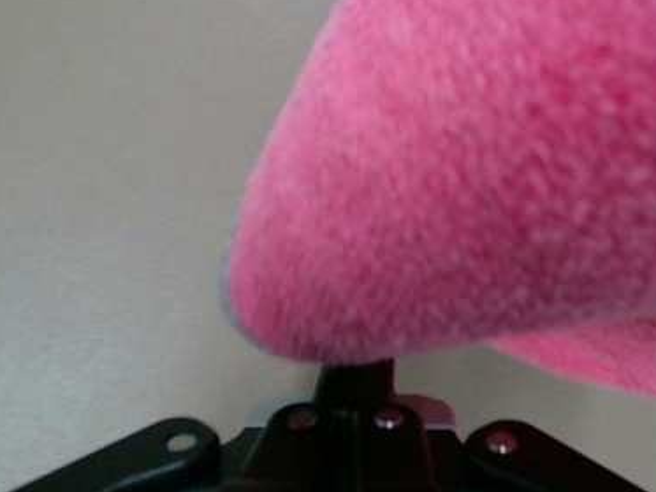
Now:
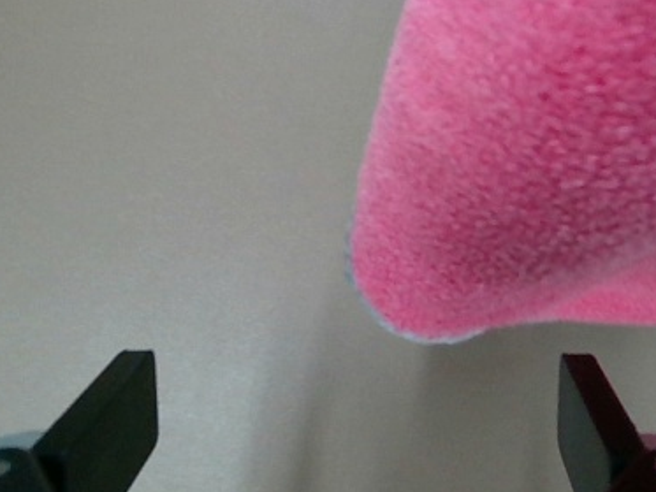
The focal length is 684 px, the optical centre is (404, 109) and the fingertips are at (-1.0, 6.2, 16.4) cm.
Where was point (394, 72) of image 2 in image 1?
[322, 58]
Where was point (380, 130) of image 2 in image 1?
[290, 129]
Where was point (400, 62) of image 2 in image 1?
[331, 45]
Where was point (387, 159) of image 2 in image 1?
[294, 166]
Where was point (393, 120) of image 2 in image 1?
[309, 118]
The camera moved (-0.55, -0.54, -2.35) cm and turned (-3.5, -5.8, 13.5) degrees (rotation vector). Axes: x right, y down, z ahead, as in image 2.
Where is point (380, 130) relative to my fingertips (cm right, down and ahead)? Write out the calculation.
In image 1: (290, 129)
Lens distortion: small
Corrected for the turn = (290, 129) rotated by (3.5, 5.8, -13.5) degrees = (363, 105)
Parallax in y = 105 - 130 = -25 px
Pixels from centre = 105 - 109 = -4 px
Depth = (focal length * move down - pixels from centre * move ahead) / parallax = (684 * (-0.54) - (-4) * (-2.35)) / (-25) = (-369.36 - 9.4) / (-25) = -378.76 / (-25) = 15.2 cm
Right of the camera = (x - centre x) * depth / focal length = (380 - 404) * 15.2 / 684 = -0.5 cm
Down from the camera = (y - centre y) * depth / focal length = (130 - 109) * 15.2 / 684 = 0.5 cm
From the fingertips = (right, down, depth) - fingertips = (-0.5, 0.5, 15.2) - (-1.0, 6.2, 16.4) = (0.5, -5.7, -1.2) cm
If I closed now, would that point be between the fingertips? no
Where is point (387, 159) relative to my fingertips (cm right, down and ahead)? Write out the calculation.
In image 1: (294, 166)
Lens distortion: small
Corrected for the turn = (294, 166) rotated by (3.5, 5.8, -13.5) degrees = (375, 140)
Parallax in y = 140 - 159 = -19 px
Pixels from centre = 140 - 109 = 31 px
Depth = (focal length * move down - pixels from centre * move ahead) / parallax = (684 * (-0.54) - 31 * (-2.35)) / (-19) = (-369.36 - (-72.85)) / (-19) = -296.51 / (-19) = 15.6 cm
Right of the camera = (x - centre x) * depth / focal length = (387 - 404) * 15.6 / 684 = -0.4 cm
Down from the camera = (y - centre y) * depth / focal length = (159 - 109) * 15.6 / 684 = 1.1 cm
From the fingertips = (right, down, depth) - fingertips = (-0.4, 1.1, 15.6) - (-1.0, 6.2, 16.4) = (0.6, -5.1, -0.8) cm
If I closed now, would that point be between the fingertips? no
